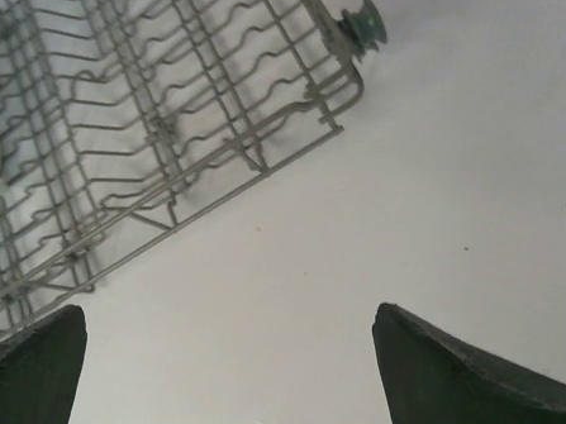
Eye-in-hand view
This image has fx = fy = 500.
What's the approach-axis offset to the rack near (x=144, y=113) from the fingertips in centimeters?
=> around 29.7 cm
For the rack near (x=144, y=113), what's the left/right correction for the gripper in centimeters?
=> left 7.9 cm
